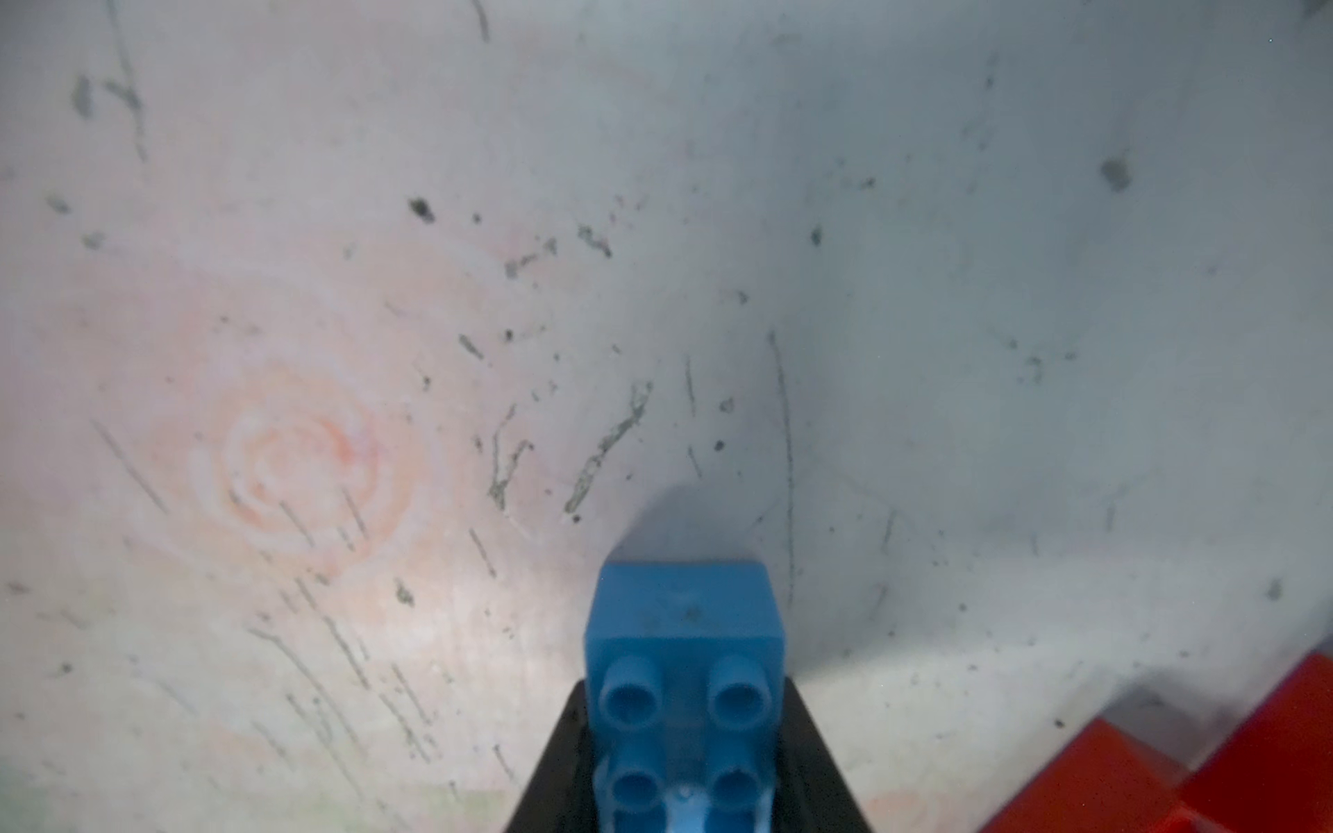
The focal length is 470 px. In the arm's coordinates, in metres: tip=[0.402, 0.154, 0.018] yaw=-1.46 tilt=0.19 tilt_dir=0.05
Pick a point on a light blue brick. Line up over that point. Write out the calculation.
Light blue brick: at (686, 643)
Spot straight below the gripper: (676, 697)
Error right in the image ≈ 0.001 m
Error up in the image ≈ 0.025 m
Image right, in the arm's axes = (cos(yaw), sin(yaw)) = (cos(-1.46), sin(-1.46)) = (0.111, -0.994)
Image up, in the arm's axes = (-sin(yaw), cos(yaw)) = (0.994, 0.111)
Move = error right · image right + error up · image up = 0.001 · (0.111, -0.994) + 0.025 · (0.994, 0.111) = (0.025, 0.002) m
Target = tip + move = (0.402, 0.154) + (0.025, 0.002) = (0.427, 0.156) m
Distance to move = √(0.025² + 0.002²) = 0.025 m
Lined up to begin with (within 0.02 m)? 0.025 ≥ 0.02, so no
